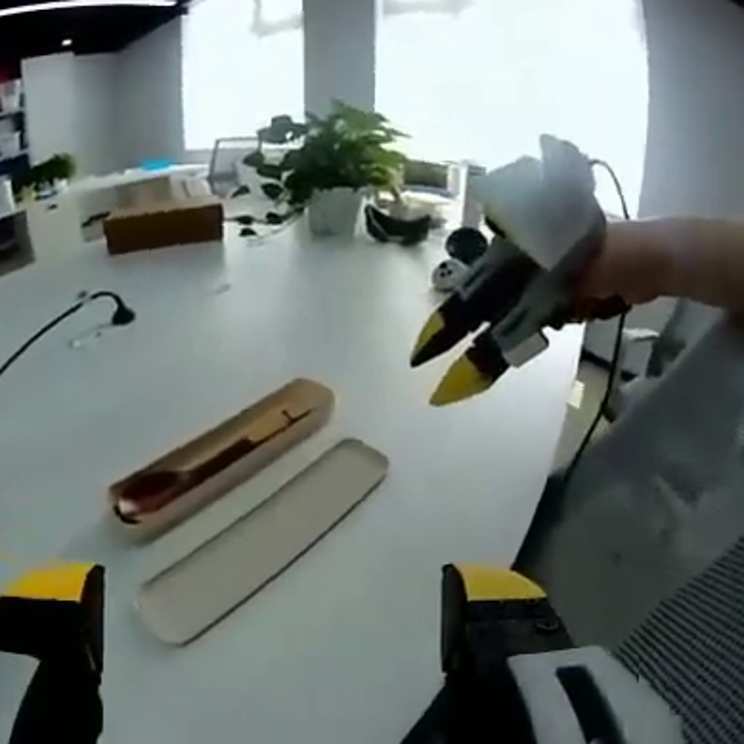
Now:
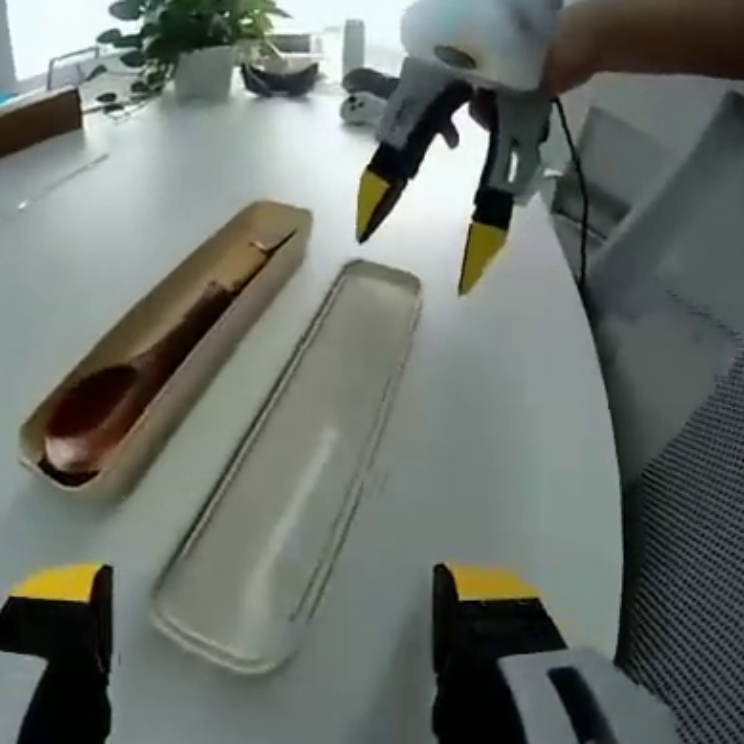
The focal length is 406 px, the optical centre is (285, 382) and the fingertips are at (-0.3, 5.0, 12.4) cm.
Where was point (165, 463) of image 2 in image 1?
[176, 531]
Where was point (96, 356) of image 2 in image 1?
[162, 462]
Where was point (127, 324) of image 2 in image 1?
[185, 448]
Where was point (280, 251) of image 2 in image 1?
[301, 421]
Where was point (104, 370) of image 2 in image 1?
[161, 472]
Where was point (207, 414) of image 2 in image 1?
[210, 513]
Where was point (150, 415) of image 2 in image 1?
[178, 504]
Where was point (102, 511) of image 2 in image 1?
[132, 545]
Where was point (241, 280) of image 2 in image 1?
[265, 437]
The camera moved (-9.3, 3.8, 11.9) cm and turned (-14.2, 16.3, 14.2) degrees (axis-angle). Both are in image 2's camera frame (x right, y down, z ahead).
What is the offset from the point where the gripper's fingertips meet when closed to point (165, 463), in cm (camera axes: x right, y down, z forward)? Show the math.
Same point in image 1: (176, 531)
Lens distortion: small
With the camera's turn undone = (176, 531) rotated by (14.2, -16.3, -14.2) degrees = (83, 472)
Parallax in x = 83 - 165 = -82 px
Pixels from centre = 83 - 285 = -202 px
Depth = (focal length * move right - pixels from centre * move ahead) / parallax = (406 * (-9.3) - (-202) * 11.9) / (-82) = (-3775.8 - (-2403.8)) / (-82) = -1372 / (-82) = 16.7 cm
Right of the camera ≈ -5.2 cm
Down from the camera ≈ 3.5 cm
From the fingertips = (right, down, depth) - fingertips = (-5.2, 3.5, 16.7) - (-0.3, 5.0, 12.4) = (-4.9, -1.5, 4.3) cm
Between the fingers? no
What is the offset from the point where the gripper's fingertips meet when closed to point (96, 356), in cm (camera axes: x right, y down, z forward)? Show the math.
Same point in image 1: (162, 462)
Lens distortion: too large to triangulate
Estimated depth ≈ 18.0 cm
Right of the camera ≈ -9.1 cm
Down from the camera ≈ -1.3 cm
From the fingertips = (right, down, depth) - fingertips = (-9.1, -1.3, 18.0) - (-0.3, 5.0, 12.4) = (-8.8, -6.3, 5.6) cm
Between the fingers? no
